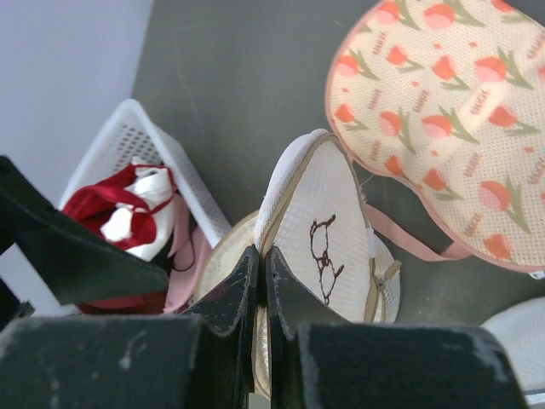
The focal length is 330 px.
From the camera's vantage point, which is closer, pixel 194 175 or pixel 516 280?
pixel 516 280

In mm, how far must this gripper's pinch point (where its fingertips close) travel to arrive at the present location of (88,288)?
132

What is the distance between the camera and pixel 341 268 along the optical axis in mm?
208

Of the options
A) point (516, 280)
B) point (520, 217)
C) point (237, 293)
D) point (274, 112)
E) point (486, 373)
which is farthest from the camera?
point (274, 112)

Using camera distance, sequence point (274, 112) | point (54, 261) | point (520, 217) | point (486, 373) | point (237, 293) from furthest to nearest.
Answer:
point (274, 112), point (520, 217), point (54, 261), point (237, 293), point (486, 373)

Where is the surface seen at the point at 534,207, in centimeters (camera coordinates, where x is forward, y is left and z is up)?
(27.3, -21.7, 0.0)

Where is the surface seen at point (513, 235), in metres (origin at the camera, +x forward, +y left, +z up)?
(0.278, -0.204, -0.024)

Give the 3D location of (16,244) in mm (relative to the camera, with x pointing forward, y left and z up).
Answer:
(195, 151, -22)

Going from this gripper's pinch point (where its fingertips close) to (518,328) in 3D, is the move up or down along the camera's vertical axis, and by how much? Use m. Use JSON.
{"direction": "down", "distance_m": 0.079}

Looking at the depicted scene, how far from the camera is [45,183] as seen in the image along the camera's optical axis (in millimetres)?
622

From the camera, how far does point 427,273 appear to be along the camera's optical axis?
1.121 ft

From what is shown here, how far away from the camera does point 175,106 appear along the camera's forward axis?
586mm

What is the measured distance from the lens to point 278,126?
0.462 metres

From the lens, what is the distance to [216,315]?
7.5 cm

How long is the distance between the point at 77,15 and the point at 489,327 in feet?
2.529

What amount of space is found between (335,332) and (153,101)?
2.187 ft

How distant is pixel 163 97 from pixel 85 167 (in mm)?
185

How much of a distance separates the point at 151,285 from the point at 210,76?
0.427 m

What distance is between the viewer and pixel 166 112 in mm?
599

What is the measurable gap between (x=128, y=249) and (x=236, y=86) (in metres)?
0.288

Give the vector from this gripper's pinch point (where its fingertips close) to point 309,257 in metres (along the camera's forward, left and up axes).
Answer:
(0.029, -0.023, -0.007)

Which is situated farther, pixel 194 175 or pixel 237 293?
pixel 194 175

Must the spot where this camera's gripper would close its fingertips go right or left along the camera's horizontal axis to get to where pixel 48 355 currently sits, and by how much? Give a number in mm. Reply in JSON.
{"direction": "left", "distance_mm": 18}

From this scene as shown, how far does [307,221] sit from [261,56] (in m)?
0.390

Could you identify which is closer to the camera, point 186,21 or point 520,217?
point 520,217

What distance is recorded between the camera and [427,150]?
1.078ft

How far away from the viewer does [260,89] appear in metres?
0.486
